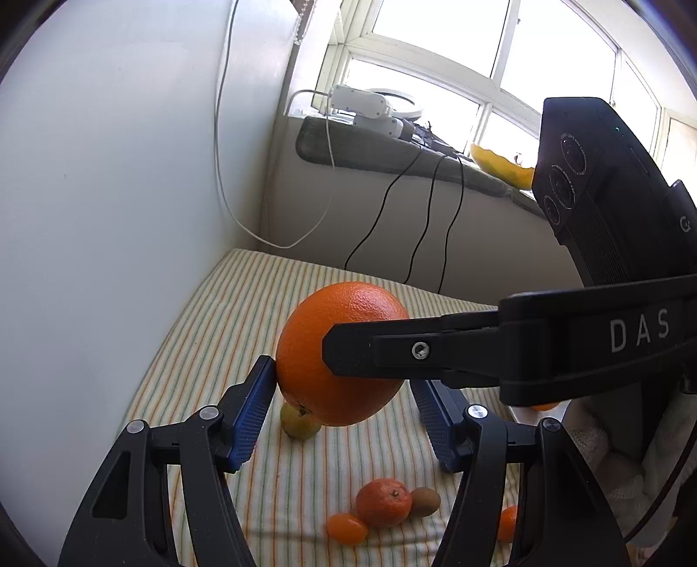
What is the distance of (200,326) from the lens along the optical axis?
9.75 inches

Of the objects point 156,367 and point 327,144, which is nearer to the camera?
point 156,367

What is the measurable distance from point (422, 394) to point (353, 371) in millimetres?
31

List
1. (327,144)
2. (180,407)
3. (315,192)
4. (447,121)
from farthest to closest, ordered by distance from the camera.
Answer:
1. (447,121)
2. (315,192)
3. (327,144)
4. (180,407)

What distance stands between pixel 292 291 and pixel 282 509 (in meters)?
0.245

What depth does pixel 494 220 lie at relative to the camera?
19.27 inches

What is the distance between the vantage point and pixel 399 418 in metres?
0.225

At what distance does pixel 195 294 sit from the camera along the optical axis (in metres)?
0.280

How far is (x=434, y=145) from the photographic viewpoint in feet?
1.623

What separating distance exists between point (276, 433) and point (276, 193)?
430mm

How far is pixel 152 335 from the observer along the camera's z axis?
199 mm

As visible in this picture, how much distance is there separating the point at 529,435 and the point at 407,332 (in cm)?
5.5

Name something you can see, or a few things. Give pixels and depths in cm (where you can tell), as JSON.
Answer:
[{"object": "tiny orange fruit", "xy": [346, 529]}, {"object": "small yellow-green fruit", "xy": [299, 425], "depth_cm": 18.4}, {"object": "striped cloth", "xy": [209, 332], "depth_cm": 24.6}, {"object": "large orange", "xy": [305, 349], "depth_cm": 10.7}, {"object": "mandarin", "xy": [384, 502], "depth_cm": 13.4}]

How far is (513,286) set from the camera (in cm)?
58.3

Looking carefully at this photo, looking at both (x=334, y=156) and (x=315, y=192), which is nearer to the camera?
(x=334, y=156)

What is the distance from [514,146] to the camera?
1.027 m

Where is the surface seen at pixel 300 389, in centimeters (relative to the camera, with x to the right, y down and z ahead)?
(-1.8, 4.2, 10.7)

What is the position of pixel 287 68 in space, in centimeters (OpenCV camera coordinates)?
(-9.9, -39.1, 34.7)
